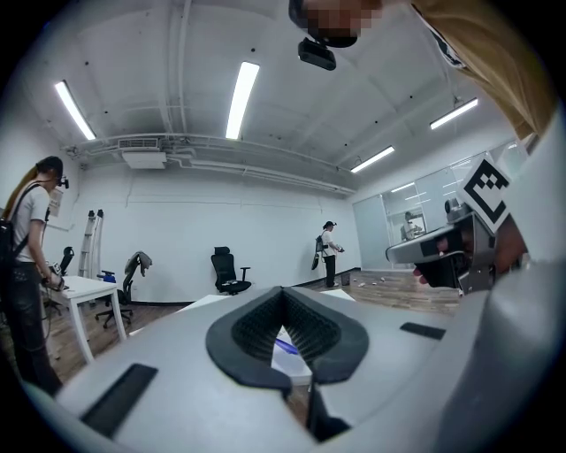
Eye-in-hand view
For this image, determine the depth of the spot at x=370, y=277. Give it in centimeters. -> Roughly 302.3 cm
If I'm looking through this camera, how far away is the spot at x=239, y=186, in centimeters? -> Roughly 293.6 cm
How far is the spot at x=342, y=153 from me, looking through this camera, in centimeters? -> Roughly 345.5 cm
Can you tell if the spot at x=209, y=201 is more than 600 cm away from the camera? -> No
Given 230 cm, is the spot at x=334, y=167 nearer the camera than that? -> No
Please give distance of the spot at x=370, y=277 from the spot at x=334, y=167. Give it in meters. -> Roughly 3.342 m
